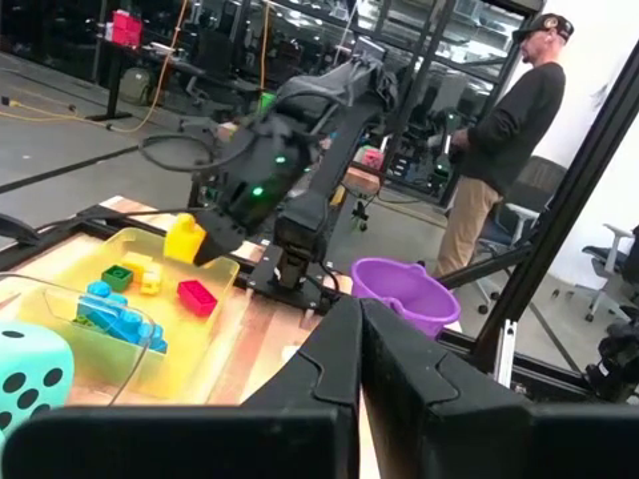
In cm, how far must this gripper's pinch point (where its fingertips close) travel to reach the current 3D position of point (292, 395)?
5.2

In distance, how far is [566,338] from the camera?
3.071 m

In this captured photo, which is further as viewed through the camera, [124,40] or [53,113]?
[53,113]

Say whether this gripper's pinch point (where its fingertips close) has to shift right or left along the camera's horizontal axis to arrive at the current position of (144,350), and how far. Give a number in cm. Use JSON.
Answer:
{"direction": "left", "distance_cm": 18.9}

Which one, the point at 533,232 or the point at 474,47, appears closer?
the point at 533,232

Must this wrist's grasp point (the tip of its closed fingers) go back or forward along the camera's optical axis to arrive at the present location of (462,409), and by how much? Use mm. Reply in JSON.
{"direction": "back", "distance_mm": 55}

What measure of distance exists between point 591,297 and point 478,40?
254.3 centimetres

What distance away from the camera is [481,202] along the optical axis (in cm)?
211.5

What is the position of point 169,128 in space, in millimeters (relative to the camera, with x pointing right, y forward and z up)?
(-1604, 4627, 1188)

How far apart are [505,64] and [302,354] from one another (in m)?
4.431

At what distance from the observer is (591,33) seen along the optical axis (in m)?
3.461

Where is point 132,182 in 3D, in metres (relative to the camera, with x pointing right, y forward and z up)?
(-1.356, 3.128, 0.409)

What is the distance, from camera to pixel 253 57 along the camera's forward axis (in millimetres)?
4147

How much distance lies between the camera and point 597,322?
11.648 ft

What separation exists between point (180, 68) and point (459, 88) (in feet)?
8.437

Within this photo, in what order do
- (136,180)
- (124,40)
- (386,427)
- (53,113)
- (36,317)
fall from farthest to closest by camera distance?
(53,113) → (124,40) → (136,180) → (36,317) → (386,427)

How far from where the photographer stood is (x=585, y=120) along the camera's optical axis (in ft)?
11.782

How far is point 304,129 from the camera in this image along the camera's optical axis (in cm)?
50.7

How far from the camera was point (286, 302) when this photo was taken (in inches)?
28.32

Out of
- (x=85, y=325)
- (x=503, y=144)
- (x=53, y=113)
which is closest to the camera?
(x=85, y=325)

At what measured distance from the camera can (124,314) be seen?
49.2 cm

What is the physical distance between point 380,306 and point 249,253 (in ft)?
2.528

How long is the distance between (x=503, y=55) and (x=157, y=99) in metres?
3.561

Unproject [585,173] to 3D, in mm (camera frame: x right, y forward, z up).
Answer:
(386, 622, 96)

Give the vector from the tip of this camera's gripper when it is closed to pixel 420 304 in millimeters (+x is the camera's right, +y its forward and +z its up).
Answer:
(147, 568, -82)

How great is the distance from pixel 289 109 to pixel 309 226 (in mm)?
209

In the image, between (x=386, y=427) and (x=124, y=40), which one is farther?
(x=124, y=40)
